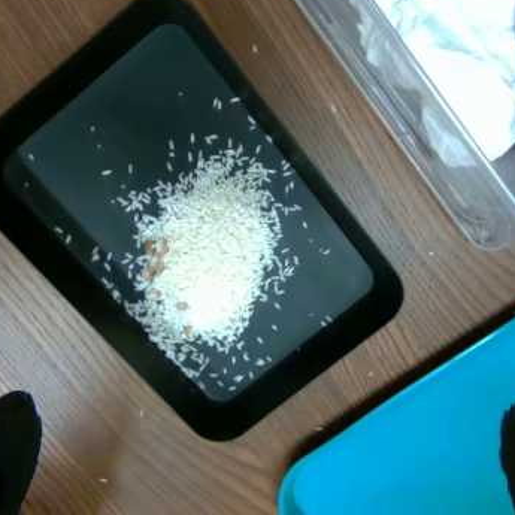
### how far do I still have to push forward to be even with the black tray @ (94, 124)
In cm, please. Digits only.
27.6

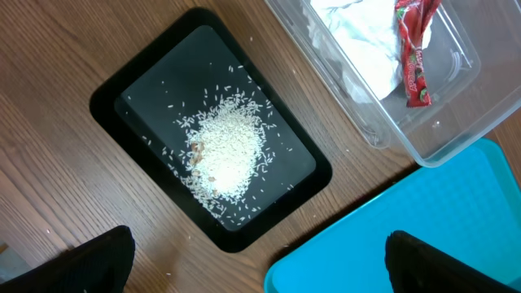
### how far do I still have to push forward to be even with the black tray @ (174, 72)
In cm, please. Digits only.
27.9

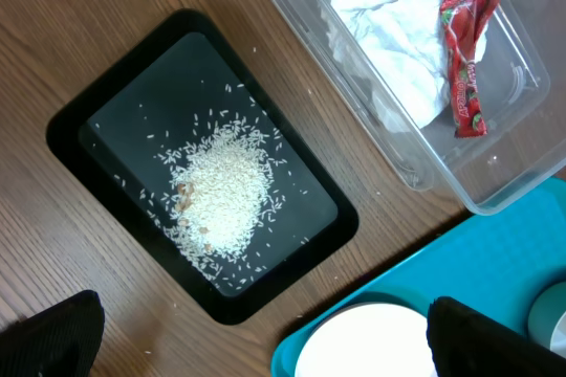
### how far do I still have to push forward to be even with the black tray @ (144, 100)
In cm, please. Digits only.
27.5

